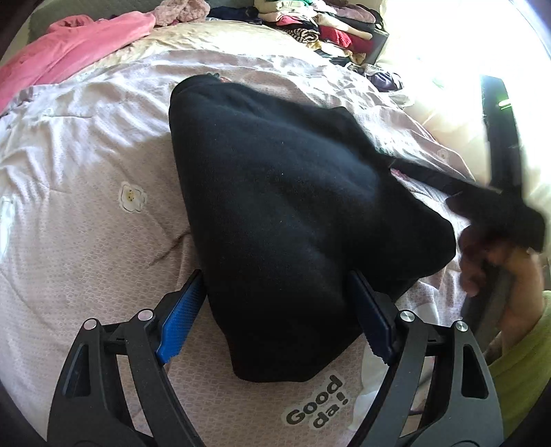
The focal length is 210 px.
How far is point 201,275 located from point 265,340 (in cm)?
4.9

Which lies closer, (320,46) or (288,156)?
(288,156)

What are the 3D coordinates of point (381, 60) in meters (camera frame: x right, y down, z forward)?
(0.851, -1.278, 1.178)

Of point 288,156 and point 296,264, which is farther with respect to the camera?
point 288,156

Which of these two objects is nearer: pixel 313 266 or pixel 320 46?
pixel 313 266

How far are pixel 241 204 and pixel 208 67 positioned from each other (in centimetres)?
33.5

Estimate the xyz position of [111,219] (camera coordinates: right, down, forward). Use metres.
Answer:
(-0.132, 0.000, 0.133)

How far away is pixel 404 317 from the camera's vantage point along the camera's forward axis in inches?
2.57

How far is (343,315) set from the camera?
0.309 ft

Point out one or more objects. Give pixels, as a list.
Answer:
- pink garment (79, 45)
- bed (86, 213)

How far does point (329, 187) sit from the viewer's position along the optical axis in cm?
11.8

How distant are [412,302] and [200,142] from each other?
0.696 ft

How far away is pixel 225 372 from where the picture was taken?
0.097 m

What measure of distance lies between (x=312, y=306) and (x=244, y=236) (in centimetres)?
4.5

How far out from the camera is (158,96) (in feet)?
0.738

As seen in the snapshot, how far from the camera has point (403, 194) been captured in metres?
0.137

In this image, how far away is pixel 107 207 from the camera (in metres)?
0.137

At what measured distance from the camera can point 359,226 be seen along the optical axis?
0.115 meters
